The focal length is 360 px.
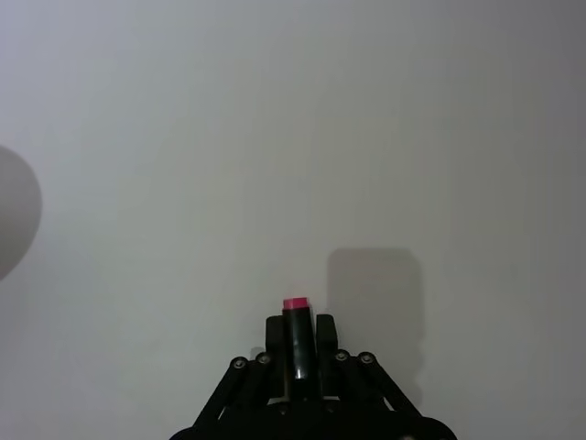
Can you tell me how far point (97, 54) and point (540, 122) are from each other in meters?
0.24

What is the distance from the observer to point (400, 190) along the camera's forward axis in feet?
0.61

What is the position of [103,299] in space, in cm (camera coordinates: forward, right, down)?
(17.1, -9.2, 3.8)

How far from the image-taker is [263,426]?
104 mm

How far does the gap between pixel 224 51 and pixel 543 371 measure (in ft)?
0.77

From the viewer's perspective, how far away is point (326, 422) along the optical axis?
4.09 inches

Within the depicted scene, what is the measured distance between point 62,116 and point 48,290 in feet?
0.29

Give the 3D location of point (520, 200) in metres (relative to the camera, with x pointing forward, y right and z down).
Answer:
(0.189, 0.120, -0.011)

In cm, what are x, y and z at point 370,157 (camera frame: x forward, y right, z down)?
(18.8, 3.9, -3.3)

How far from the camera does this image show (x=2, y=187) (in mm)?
178

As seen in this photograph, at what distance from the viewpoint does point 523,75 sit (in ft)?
0.66

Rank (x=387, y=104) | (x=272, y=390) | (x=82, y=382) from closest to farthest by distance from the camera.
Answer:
1. (x=272, y=390)
2. (x=82, y=382)
3. (x=387, y=104)

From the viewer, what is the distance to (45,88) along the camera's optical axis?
18.8 centimetres

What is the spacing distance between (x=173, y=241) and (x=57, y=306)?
62 millimetres

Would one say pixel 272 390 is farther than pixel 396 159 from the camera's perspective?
No

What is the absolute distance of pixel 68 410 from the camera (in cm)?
16.3

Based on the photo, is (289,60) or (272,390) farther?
(289,60)

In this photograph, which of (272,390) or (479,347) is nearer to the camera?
(272,390)

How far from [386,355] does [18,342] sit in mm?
174

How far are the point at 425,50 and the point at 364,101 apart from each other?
47 mm

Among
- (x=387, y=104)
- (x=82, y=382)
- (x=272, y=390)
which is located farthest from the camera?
(x=387, y=104)

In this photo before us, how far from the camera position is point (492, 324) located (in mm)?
179

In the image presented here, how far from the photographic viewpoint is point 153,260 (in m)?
0.17
